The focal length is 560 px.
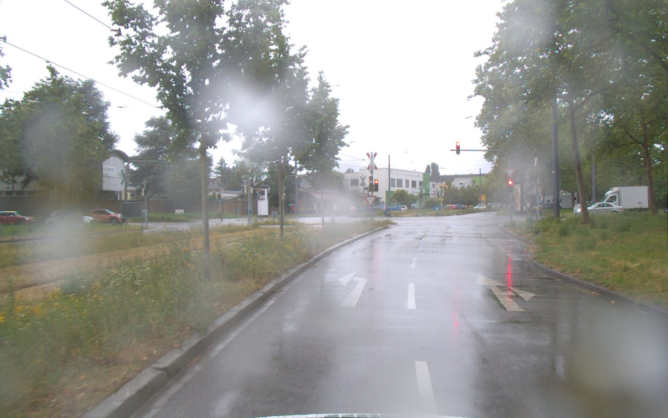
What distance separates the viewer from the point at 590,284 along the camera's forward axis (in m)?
11.0

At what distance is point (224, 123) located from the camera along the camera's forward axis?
10491 millimetres

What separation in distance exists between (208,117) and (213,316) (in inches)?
189

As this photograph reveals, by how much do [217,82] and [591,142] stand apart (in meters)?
41.0

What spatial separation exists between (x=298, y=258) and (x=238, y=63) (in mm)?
5218

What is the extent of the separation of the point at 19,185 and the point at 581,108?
7505 centimetres

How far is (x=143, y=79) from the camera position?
9871 mm

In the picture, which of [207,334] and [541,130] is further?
[541,130]

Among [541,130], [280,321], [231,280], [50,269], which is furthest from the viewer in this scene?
[541,130]

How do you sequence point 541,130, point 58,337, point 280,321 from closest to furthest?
1. point 58,337
2. point 280,321
3. point 541,130

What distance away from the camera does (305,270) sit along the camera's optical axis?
43.9 ft

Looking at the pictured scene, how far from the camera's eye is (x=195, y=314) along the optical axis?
6387 millimetres

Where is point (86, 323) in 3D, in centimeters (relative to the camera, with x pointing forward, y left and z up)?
(520, 234, -104)

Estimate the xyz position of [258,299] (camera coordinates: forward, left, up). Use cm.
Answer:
(860, 124, -136)

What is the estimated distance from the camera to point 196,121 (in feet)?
33.2

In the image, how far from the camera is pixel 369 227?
32.6 metres

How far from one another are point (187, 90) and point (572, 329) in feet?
23.8

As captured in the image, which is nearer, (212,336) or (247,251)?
(212,336)

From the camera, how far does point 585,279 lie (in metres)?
11.2

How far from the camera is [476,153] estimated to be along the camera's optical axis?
41043 mm

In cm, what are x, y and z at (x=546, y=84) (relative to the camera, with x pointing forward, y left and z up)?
(2481, -914, 507)

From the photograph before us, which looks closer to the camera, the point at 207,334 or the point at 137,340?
the point at 137,340

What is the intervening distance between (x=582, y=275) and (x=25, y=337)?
10232mm
